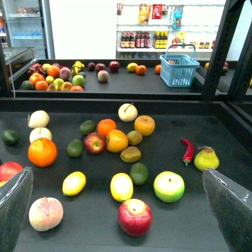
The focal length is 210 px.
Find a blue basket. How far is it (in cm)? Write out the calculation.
Location: (179, 68)
Edges: (161, 65), (199, 65)
Apparent size = 199 - 161 = 38 px
Physical size ≈ 24.8 cm
Distance = focal length * physical size / apparent size = 210 * 24.8 / 38 = 137.1 cm
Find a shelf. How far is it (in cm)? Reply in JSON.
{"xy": [167, 131], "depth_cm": 91.8}
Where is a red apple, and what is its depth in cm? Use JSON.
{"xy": [135, 216], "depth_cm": 48.6}
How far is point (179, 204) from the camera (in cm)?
58.5
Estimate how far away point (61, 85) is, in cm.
128.8
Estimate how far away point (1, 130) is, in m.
0.920
